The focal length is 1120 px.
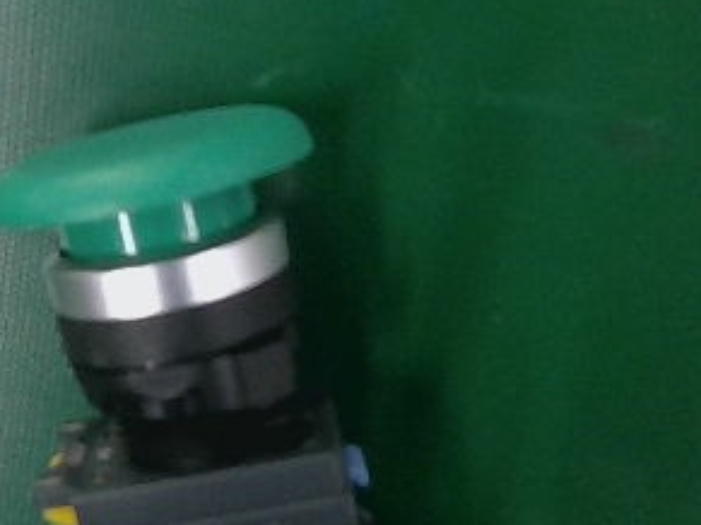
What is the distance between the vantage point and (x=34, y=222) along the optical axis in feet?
0.414

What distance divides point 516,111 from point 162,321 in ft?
0.182

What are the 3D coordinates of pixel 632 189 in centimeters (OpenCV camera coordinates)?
(3.7, -0.9, 15.2)

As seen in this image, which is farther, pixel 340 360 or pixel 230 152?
pixel 340 360

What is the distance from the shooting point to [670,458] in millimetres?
158

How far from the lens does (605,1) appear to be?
0.148m

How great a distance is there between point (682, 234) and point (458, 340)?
32mm

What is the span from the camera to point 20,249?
14.9cm

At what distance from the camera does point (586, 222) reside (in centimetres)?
15.2

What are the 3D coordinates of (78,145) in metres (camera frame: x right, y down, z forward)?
(-0.032, -0.014, 0.131)

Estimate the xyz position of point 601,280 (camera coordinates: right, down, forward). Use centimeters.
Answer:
(3.3, 0.3, 15.4)

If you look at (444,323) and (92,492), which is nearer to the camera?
(92,492)

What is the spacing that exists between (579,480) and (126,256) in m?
0.072

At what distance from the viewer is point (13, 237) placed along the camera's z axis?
0.149 metres

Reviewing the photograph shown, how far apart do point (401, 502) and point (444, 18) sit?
0.066 m

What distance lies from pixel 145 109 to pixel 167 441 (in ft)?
0.149

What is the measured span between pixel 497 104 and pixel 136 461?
6.5 centimetres

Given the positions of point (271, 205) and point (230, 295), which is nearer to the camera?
point (230, 295)

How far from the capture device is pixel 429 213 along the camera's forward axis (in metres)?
0.151

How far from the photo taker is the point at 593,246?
153 mm

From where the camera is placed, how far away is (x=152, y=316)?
0.125 metres
